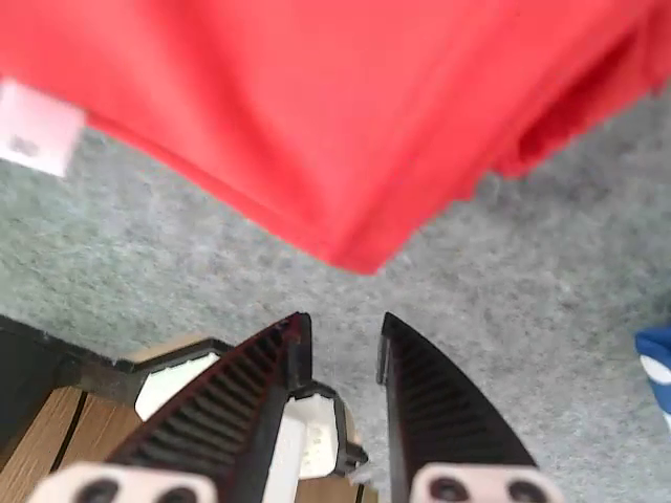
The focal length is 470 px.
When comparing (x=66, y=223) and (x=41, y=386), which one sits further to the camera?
(x=41, y=386)

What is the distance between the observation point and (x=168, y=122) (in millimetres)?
134

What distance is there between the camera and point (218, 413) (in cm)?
9.2

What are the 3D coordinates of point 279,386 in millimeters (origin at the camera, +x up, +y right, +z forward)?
(-31, -15, 111)

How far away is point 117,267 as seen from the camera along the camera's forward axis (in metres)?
0.194

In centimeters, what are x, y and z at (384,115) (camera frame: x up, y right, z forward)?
(3.6, 1.0, 12.4)

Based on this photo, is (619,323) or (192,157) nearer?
(192,157)

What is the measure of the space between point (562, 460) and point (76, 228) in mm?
258

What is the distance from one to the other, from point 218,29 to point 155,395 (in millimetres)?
178

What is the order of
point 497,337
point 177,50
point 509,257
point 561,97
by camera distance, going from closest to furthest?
point 561,97
point 177,50
point 509,257
point 497,337

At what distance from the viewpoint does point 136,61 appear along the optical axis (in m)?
0.124

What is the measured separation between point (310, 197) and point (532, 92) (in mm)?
67

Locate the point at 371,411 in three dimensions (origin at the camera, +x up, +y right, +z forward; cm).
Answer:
(-8.1, 1.3, 24.0)

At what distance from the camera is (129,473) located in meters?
0.074

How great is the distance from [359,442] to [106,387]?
143 mm

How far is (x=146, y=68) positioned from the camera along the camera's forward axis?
0.125m

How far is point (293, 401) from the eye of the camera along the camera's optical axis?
0.241 m

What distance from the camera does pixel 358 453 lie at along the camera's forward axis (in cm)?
27.7

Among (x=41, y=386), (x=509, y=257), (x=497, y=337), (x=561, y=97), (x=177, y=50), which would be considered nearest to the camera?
(x=561, y=97)

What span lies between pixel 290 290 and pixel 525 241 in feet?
0.295

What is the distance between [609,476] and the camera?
257 mm

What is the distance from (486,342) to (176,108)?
144mm

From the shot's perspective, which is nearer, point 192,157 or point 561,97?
point 561,97
